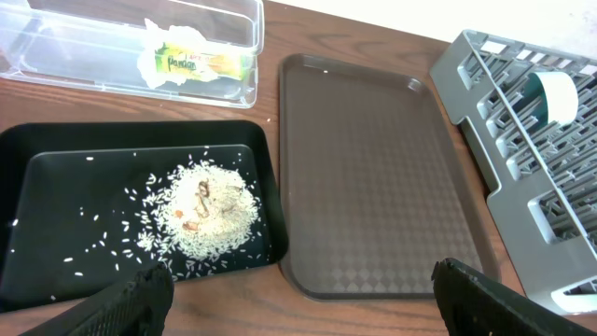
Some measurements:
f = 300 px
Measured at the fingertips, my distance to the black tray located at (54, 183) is 35.8 centimeters.
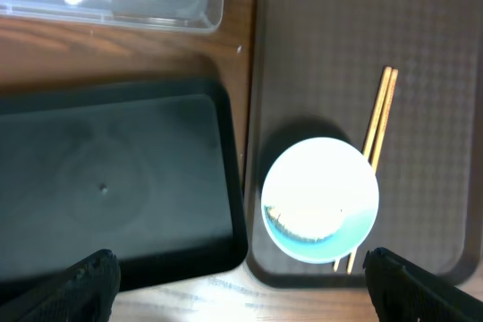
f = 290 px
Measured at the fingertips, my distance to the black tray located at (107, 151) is 24.5 centimeters.
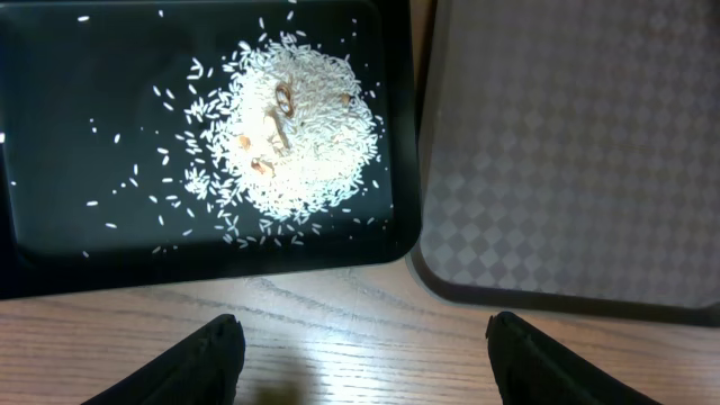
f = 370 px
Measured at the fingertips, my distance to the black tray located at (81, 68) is 26.1 centimeters.
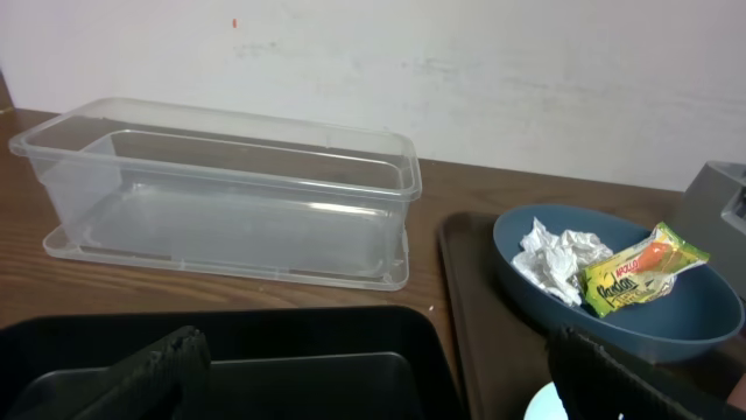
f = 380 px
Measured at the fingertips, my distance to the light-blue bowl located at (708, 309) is 36.4 centimeters.
